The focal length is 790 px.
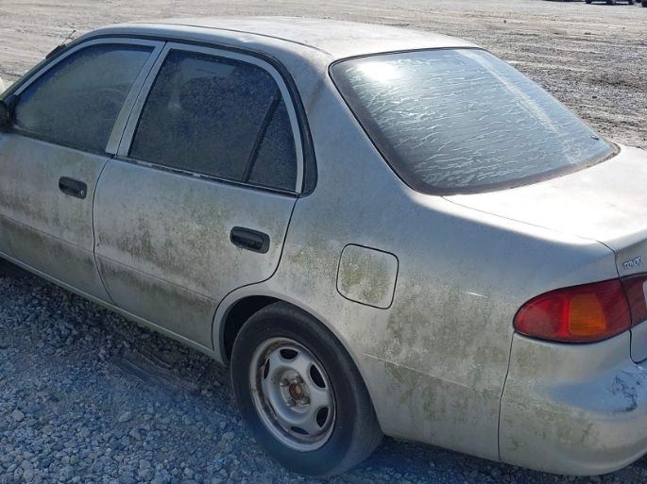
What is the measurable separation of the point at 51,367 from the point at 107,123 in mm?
1267

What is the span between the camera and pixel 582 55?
16.7 metres

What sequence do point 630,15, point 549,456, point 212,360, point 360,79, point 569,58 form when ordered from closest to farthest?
1. point 549,456
2. point 360,79
3. point 212,360
4. point 569,58
5. point 630,15

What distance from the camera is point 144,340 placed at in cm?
426

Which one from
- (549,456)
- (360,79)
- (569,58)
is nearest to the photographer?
(549,456)

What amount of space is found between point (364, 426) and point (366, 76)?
54.6 inches

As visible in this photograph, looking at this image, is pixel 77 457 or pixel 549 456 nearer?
pixel 549 456

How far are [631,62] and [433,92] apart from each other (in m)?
13.9

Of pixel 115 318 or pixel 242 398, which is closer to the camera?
pixel 242 398

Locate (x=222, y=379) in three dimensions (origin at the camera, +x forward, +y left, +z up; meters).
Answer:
(3.90, 0.50, -0.69)

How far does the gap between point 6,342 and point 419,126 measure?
256 cm

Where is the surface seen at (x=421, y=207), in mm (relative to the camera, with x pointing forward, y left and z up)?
(2700, -336, 119)

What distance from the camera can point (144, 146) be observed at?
3.58 m

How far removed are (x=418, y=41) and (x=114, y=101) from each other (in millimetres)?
1474

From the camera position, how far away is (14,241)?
4287 mm

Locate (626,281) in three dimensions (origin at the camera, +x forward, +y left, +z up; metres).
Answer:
(2.52, -0.97, -0.13)

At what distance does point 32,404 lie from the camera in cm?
364

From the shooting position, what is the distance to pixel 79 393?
3735 mm

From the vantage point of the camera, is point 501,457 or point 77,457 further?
point 77,457

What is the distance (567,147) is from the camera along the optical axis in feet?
11.2

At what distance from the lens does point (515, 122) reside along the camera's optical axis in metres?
3.38

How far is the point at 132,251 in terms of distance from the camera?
11.7 feet

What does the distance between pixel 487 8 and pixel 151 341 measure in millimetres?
32818
